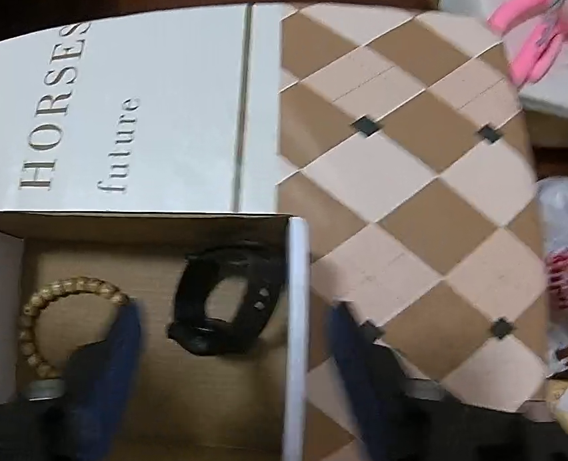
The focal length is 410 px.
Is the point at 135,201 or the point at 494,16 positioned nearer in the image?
the point at 135,201

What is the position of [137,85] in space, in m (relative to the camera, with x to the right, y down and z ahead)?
(-0.098, -0.098, 0.253)

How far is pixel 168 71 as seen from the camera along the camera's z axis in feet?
0.834

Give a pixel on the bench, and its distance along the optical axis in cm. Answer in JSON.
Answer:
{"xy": [403, 152], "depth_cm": 24.0}

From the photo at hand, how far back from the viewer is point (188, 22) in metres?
0.262

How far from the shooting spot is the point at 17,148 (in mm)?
245

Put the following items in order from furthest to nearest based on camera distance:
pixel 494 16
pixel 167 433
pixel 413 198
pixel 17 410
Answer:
pixel 494 16
pixel 413 198
pixel 167 433
pixel 17 410

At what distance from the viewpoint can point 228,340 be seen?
0.178m

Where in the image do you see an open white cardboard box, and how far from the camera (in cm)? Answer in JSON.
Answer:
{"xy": [297, 352], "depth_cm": 14.9}

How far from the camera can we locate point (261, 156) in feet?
0.790

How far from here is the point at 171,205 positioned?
0.235 m

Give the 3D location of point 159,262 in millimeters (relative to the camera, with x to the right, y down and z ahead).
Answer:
(-71, 19, 226)

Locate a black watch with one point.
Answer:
[227,308]

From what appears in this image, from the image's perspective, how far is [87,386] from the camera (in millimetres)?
77

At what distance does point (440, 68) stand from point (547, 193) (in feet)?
1.623

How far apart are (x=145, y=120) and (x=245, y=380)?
0.171 metres

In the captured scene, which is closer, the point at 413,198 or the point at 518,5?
the point at 413,198

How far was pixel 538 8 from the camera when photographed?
0.530 metres

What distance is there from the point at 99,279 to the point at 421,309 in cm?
18.6

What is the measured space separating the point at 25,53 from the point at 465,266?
1.171ft
